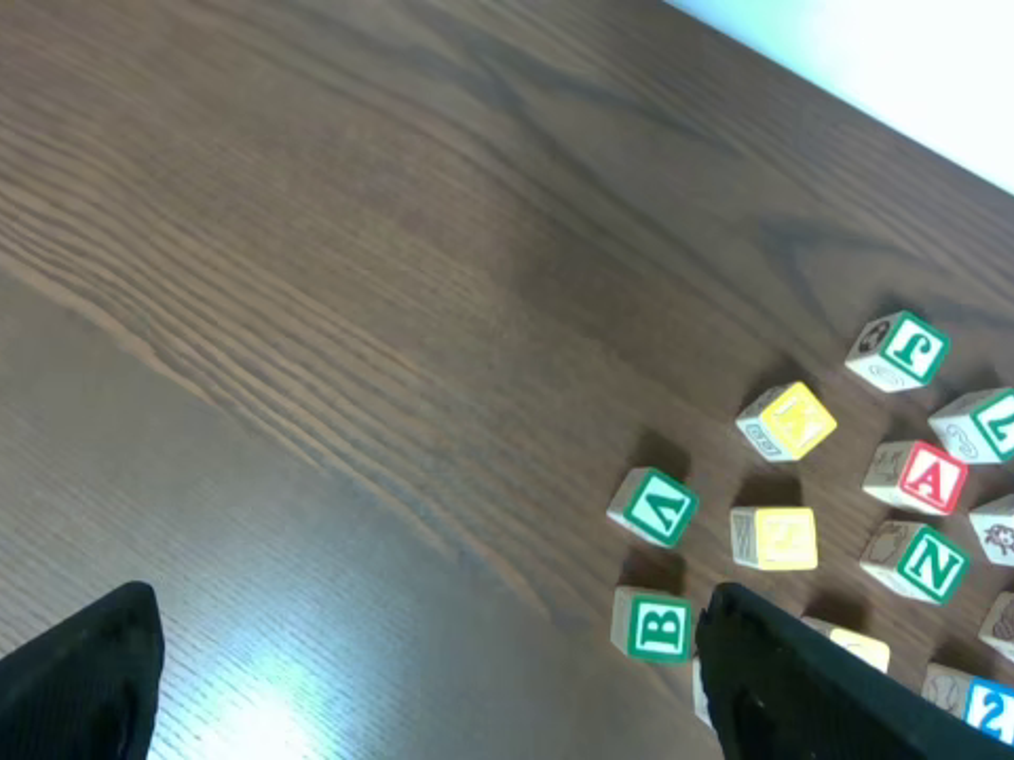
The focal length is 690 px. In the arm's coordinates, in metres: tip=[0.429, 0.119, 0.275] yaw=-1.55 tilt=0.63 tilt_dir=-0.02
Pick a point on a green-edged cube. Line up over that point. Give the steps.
Green-edged cube: at (653, 507)
Spot straight below the gripper: (408, 532)
Error right in the picture ≈ 0.122 m
Error up in the picture ≈ 0.014 m
Picture right, in the arm's axes = (cos(yaw), sin(yaw)) = (cos(-1.55), sin(-1.55)) = (0.021, -1.000)
Picture up, in the arm's axes = (-sin(yaw), cos(yaw)) = (1.000, 0.021)
Move = error right * picture right + error up * picture up = 0.122 * (0.021, -1.000) + 0.014 * (1.000, 0.021) = (0.017, -0.122) m
Goal = tip + move = (0.429, 0.119) + (0.017, -0.122) = (0.446, -0.003) m
Distance to move = sqrt(0.017^2 + (-0.122)^2) = 0.123 m
Lined up already (within 0.02 m)? 0.123 >= 0.02, so no
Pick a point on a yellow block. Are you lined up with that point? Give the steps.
Yellow block: at (797, 421)
Spot straight below the gripper: (408, 532)
Error right in the picture ≈ 0.198 m
Error up in the picture ≈ 0.059 m
Picture right, in the arm's axes = (cos(yaw), sin(yaw)) = (cos(-1.55), sin(-1.55)) = (0.021, -1.000)
Picture up, in the arm's axes = (-sin(yaw), cos(yaw)) = (1.000, 0.021)
Move = error right * picture right + error up * picture up = 0.198 * (0.021, -1.000) + 0.059 * (1.000, 0.021) = (0.063, -0.197) m
Goal = tip + move = (0.429, 0.119) + (0.063, -0.197) = (0.492, -0.078) m
Distance to move = sqrt(0.063^2 + (-0.197)^2) = 0.207 m
Lined up (within 0.02 m)? 0.207 >= 0.02, so no
